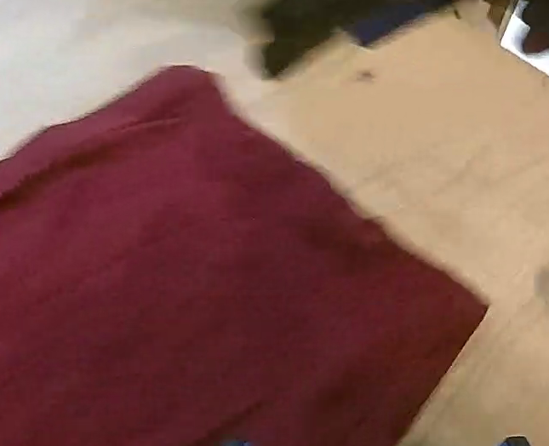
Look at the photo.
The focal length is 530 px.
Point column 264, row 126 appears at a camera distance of 338 mm.
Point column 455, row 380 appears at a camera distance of 233 mm.
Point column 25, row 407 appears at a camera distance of 197 mm.
